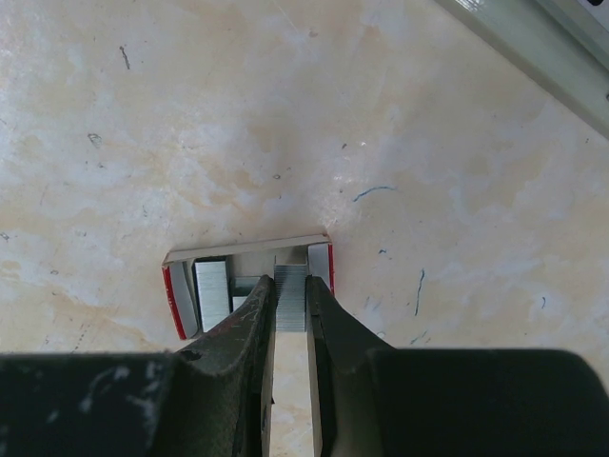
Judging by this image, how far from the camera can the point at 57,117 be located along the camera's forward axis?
5.18 inches

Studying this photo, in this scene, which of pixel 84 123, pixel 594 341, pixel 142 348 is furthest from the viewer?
pixel 594 341

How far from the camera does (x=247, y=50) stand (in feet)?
0.427

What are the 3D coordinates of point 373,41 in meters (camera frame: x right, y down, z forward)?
(0.025, -0.068, 0.133)

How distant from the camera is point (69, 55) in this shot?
125 millimetres

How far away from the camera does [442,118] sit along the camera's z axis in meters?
0.146

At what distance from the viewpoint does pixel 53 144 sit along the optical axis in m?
0.135

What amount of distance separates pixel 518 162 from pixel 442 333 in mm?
87

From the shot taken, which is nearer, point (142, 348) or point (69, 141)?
point (69, 141)

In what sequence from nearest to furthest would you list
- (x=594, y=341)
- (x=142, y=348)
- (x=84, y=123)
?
(x=84, y=123) → (x=142, y=348) → (x=594, y=341)

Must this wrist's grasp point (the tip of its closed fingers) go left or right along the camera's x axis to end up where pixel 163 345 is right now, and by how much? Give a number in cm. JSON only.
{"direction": "left", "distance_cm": 6.1}

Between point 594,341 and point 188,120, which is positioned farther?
point 594,341

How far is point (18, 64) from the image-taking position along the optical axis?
0.409ft

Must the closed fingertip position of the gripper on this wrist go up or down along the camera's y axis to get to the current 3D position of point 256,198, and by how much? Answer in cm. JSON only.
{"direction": "up", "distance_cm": 3.3}

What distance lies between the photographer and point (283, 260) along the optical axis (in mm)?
156

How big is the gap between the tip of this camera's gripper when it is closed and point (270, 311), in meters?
0.038

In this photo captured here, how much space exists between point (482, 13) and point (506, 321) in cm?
13.9

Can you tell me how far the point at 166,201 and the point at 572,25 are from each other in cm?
15.5

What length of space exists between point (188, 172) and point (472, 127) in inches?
4.46

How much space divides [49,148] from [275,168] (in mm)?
83

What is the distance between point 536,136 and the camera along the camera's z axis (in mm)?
152

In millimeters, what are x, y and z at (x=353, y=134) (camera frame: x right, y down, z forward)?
(19, -37, 144)

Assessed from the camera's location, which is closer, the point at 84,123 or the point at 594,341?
the point at 84,123

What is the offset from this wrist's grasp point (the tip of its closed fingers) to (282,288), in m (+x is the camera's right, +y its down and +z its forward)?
(-0.005, 0.003, 0.003)

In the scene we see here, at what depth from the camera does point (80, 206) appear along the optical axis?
5.65 inches

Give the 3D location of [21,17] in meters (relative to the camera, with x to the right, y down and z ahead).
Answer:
(-0.092, -0.069, 0.120)

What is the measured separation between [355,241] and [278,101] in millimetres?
65
